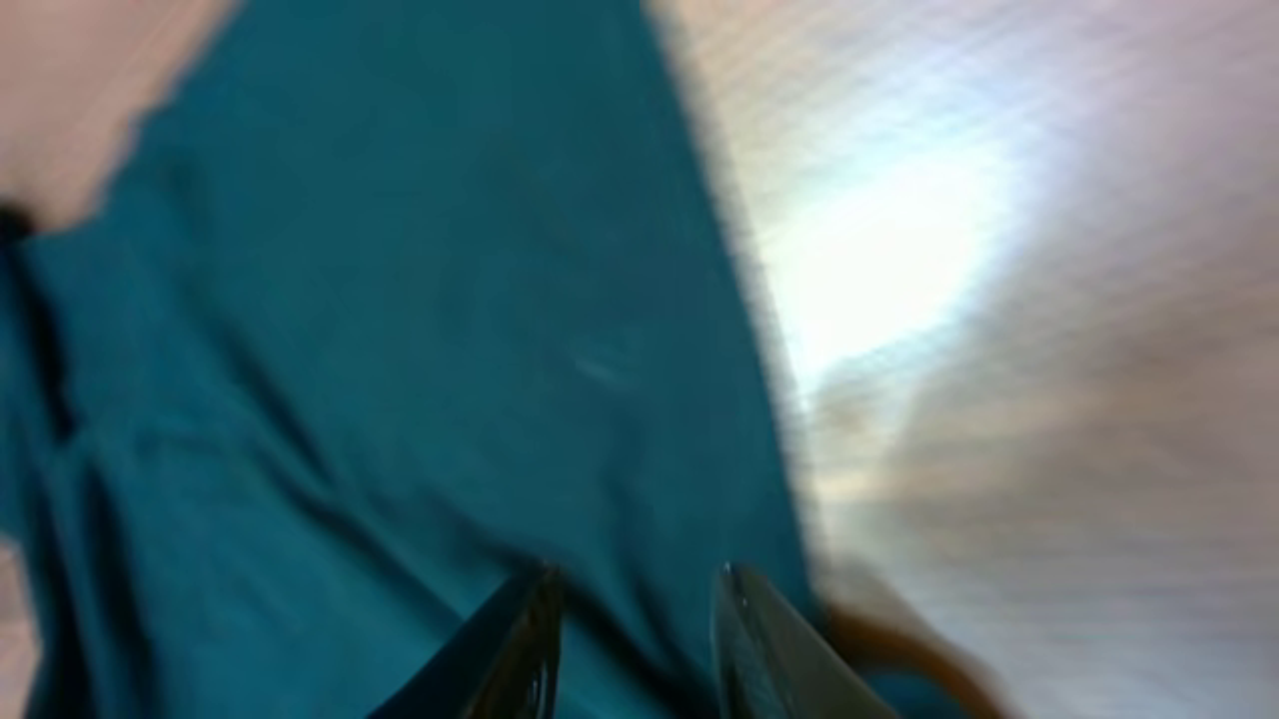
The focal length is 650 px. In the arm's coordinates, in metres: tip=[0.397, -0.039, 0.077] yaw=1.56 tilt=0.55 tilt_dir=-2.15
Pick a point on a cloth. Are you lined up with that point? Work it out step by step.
Cloth: at (384, 378)
Where the gripper would land: (785, 448)
Gap right in the image ≈ -0.153 m
Gap up in the image ≈ 0.005 m
Image right, in the arm's axes = (cos(yaw), sin(yaw)) = (cos(1.56), sin(1.56)) = (0.011, 1.000)
Image up, in the arm's axes = (-sin(yaw), cos(yaw)) = (-1.000, 0.011)
Move = gap right · image right + gap up · image up = -0.153 · (0.011, 1.000) + 0.005 · (-1.000, 0.011) = (-0.007, -0.153) m
Goal = tip + move = (0.397, -0.039) + (-0.007, -0.153) = (0.390, -0.192) m
Length of the move = √((-0.007)² + (-0.153)²) = 0.153 m
Lined up (within 0.02 m)? 0.153 ≥ 0.02, so no
